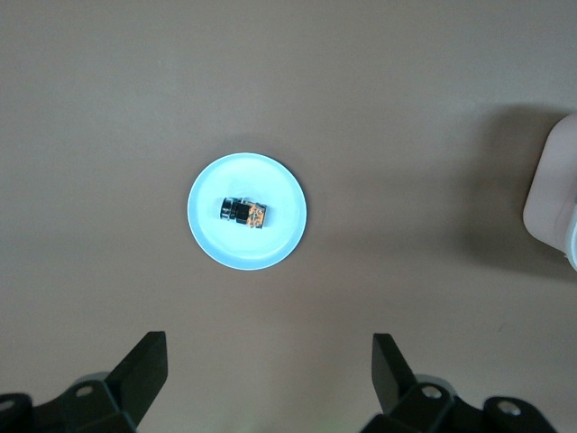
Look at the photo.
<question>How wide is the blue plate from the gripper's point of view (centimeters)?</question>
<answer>around 18.6 centimetres</answer>
